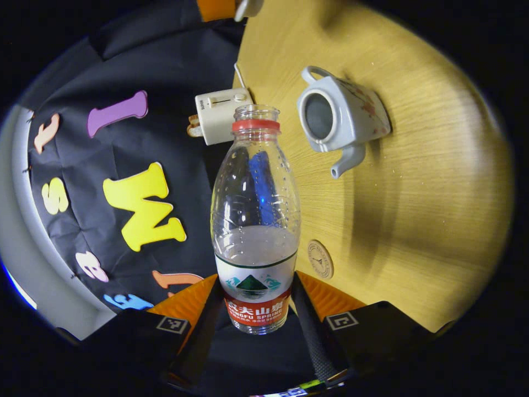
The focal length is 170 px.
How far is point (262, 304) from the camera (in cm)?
9.9
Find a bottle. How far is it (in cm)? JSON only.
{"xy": [255, 208], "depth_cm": 9.1}
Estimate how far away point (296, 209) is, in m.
0.10
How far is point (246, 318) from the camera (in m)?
0.10
